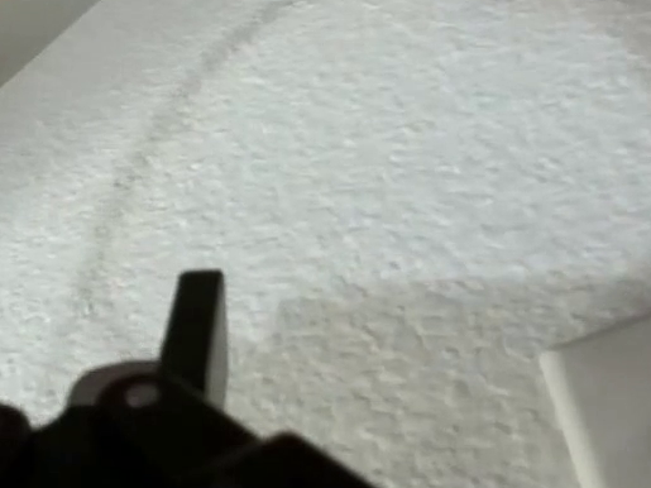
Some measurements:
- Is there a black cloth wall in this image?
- Nope.
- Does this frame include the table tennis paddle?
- Nope.
